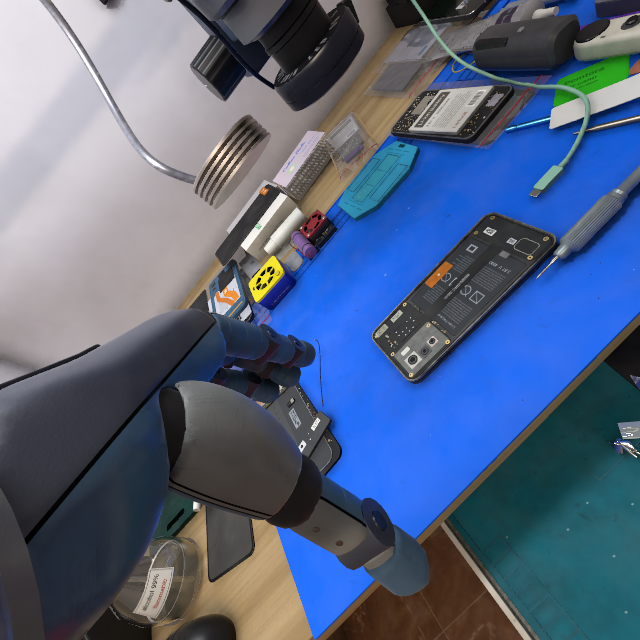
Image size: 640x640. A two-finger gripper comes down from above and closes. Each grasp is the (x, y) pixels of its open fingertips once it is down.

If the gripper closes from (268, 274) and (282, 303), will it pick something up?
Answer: Yes

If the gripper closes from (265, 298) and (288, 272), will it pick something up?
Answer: No

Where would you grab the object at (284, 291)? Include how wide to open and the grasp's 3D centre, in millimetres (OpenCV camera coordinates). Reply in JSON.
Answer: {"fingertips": [[258, 305], [295, 265]], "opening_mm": 83, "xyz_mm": [-64, -51, 523]}

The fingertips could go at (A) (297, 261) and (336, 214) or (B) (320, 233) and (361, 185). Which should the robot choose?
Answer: A

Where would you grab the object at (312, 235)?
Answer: [[296, 257], [336, 215]]

